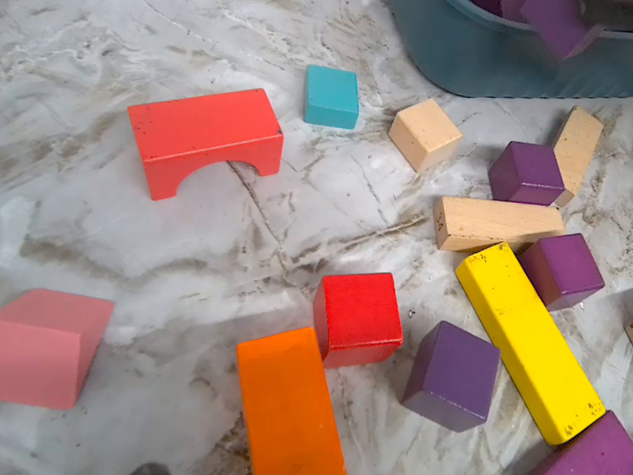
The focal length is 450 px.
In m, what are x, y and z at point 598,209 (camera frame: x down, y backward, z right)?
(-0.016, -0.260, 0.179)

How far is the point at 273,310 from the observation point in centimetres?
20.5

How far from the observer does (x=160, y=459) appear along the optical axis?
6.92 inches

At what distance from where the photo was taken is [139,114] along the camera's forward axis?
0.688 ft

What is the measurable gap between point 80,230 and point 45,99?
0.067m

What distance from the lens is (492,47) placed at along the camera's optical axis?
241 mm

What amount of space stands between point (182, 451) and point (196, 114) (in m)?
0.127

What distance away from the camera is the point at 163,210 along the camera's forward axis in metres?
0.219

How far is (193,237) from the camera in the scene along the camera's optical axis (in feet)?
0.703

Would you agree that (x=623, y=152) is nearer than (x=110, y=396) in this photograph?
No

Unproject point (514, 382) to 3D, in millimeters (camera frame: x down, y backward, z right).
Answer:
(65, -206, 95)

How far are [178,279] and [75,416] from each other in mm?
55

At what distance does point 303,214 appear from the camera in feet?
0.744

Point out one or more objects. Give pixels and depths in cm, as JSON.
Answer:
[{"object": "yellow bar", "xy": [530, 341], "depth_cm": 20.0}]

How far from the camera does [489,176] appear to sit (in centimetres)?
25.1

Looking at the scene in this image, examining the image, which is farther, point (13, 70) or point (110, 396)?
point (13, 70)

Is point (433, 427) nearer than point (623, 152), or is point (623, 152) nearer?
point (433, 427)

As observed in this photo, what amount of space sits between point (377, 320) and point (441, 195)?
0.302 feet
